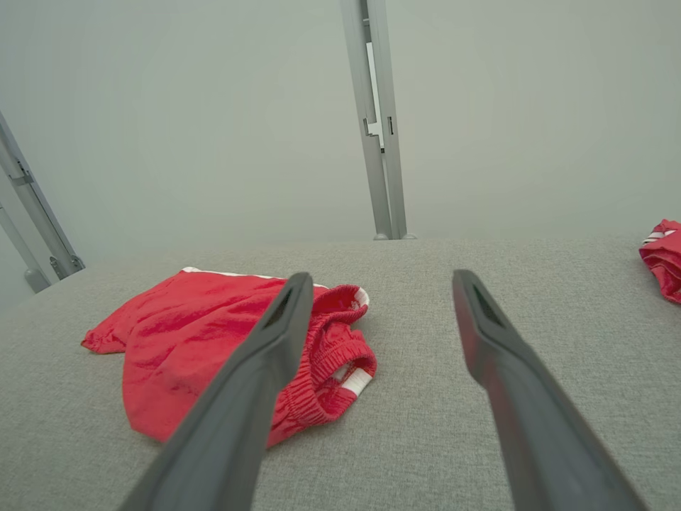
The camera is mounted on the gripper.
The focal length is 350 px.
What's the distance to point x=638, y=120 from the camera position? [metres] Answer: 0.575 metres
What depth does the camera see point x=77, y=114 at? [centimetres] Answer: 92.6 centimetres
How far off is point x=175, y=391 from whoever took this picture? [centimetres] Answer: 25.1 centimetres
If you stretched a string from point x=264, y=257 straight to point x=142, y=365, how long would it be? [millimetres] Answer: 249 millimetres
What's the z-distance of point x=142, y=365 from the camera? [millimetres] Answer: 286 millimetres
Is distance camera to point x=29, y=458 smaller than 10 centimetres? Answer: no
